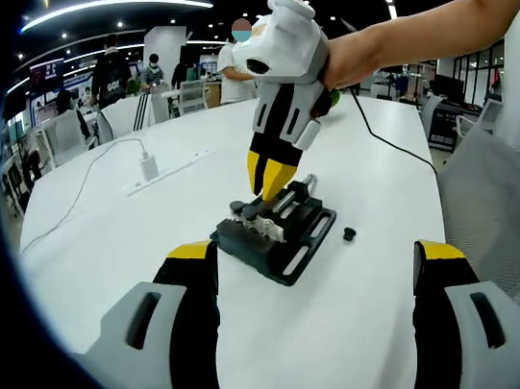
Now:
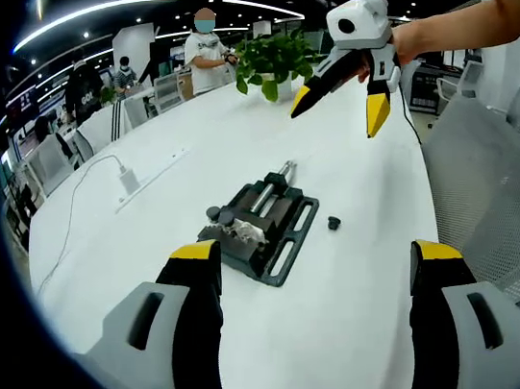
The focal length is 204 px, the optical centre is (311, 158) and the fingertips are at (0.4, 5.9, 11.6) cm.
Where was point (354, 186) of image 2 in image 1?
[371, 204]
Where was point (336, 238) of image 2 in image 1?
[350, 248]
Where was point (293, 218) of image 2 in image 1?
[311, 225]
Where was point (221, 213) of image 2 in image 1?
[244, 208]
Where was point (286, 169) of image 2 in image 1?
[309, 180]
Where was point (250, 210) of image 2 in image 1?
[271, 211]
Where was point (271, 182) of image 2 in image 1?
[294, 190]
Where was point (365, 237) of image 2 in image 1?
[378, 249]
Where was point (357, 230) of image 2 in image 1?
[370, 243]
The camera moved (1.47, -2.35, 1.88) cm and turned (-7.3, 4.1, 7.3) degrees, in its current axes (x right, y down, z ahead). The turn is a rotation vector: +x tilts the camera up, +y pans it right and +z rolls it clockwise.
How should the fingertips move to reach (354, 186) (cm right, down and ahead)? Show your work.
Match in image 1: (371, 204)
Lens distortion: too large to triangulate
Depth ≈ 34.3 cm
Right of the camera ≈ 7.4 cm
Down from the camera ≈ 4.9 cm
From the fingertips = (right, down, depth) - fingertips = (7.4, 4.9, 34.3) - (0.4, 5.9, 11.6) = (7.0, -1.0, 22.7) cm
Would closing now pinch that exact spot? no
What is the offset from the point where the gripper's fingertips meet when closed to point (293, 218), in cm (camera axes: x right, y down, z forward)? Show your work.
Match in image 1: (311, 225)
Lens distortion: small
With the camera's turn undone = (311, 225) rotated by (7.3, -4.1, -7.3) degrees = (303, 198)
Parallax in y = 198 - 218 = -20 px
Pixels from centre = 198 - 158 = 40 px
Depth = (focal length × move down - pixels from centre × move ahead) / parallax = (204 × (-2.35) - 40 × 1.88) / (-20) = (-479.4 - 75.2) / (-20) = -554.6 / (-20) = 27.7 cm
Right of the camera ≈ -2.5 cm
Down from the camera ≈ 8.5 cm
From the fingertips = (right, down, depth) - fingertips = (-2.5, 8.5, 27.7) - (0.4, 5.9, 11.6) = (-2.9, 2.6, 16.1) cm
Would closing now pinch that exact spot? no
